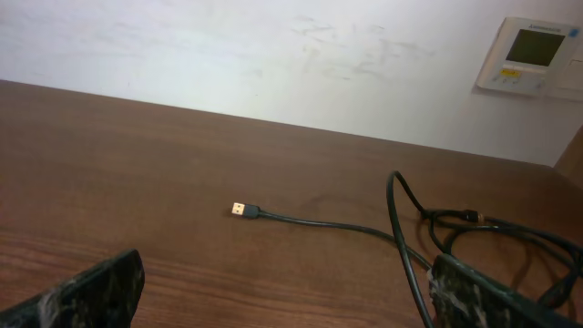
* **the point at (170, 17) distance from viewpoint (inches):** 21.2
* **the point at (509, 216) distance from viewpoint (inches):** 17.5
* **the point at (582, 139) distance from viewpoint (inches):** 23.4
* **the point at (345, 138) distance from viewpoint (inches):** 23.8
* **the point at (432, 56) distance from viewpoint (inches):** 21.4
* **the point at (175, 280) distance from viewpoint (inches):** 10.8
